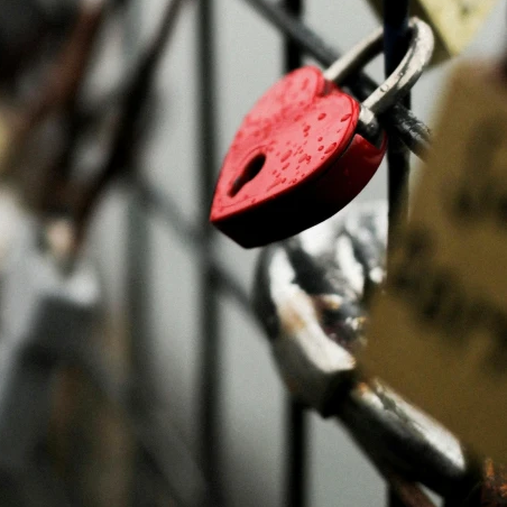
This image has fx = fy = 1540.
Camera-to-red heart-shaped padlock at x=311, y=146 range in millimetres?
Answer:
231
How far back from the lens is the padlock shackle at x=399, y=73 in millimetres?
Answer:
240
